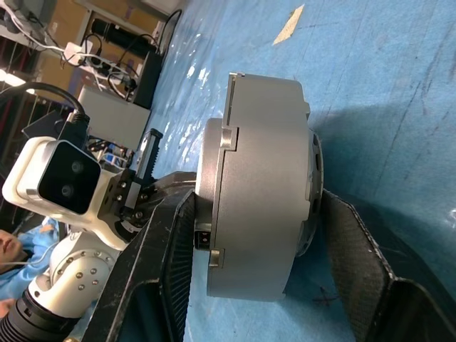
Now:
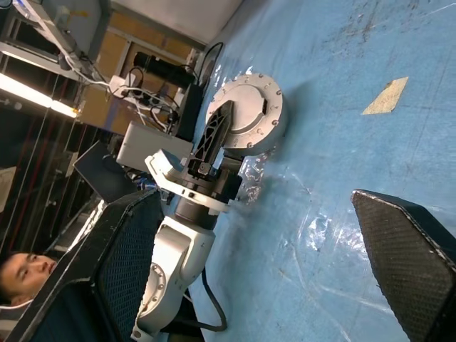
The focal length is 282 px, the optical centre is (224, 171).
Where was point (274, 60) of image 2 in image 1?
[218, 17]
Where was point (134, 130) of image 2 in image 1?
[86, 93]
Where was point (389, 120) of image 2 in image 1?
[288, 44]
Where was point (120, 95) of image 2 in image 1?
[76, 63]
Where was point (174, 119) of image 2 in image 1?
[132, 87]
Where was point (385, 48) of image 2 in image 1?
out of view
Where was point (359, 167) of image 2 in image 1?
hidden
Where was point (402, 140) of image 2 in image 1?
[294, 57]
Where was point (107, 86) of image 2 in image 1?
[61, 52]
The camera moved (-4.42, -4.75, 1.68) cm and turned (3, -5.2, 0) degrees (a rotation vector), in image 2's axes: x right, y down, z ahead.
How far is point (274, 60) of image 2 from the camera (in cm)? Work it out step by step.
Match in image 1: (218, 17)
Lens distortion: small
Corrected for the turn = (218, 17) rotated by (-3, 5.2, 0) degrees = (243, 35)
Parallax in x = 243 - 274 = -31 px
Pixels from centre = 243 - 224 = 19 px
Depth = (focal length · move right - pixels from centre · move ahead) / parallax = (282 · (-4.42) - 19 · 1.68) / (-31) = (-1246.44 - 31.92) / (-31) = -1278.36 / (-31) = 41.2 cm
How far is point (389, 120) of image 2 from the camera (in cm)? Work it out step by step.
Match in image 1: (288, 44)
Lens distortion: small
Corrected for the turn = (288, 44) rotated by (-3, 5.2, 0) degrees = (314, 58)
Parallax in x = 314 - 389 = -75 px
Pixels from centre = 314 - 224 = 90 px
Depth = (focal length · move right - pixels from centre · move ahead) / parallax = (282 · (-4.42) - 90 · 1.68) / (-75) = (-1246.44 - 151.2) / (-75) = -1397.64 / (-75) = 18.6 cm
